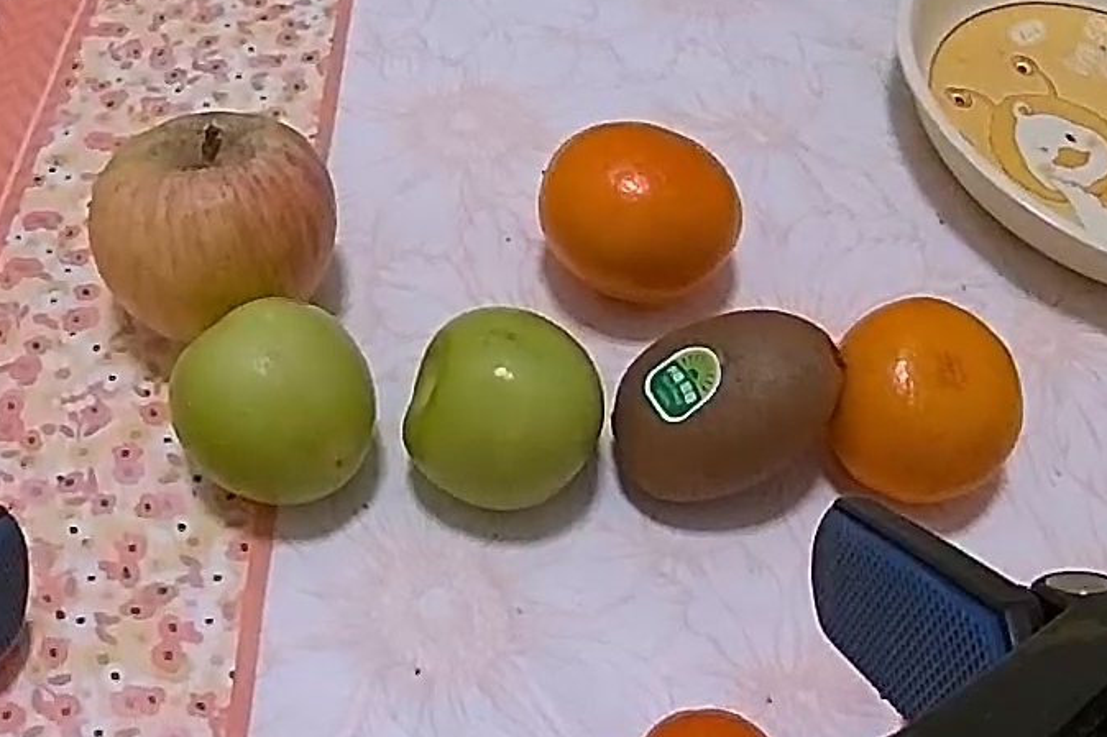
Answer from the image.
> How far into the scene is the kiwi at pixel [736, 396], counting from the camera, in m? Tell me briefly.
0.309m from the camera.
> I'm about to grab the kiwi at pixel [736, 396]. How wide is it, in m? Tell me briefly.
0.064m
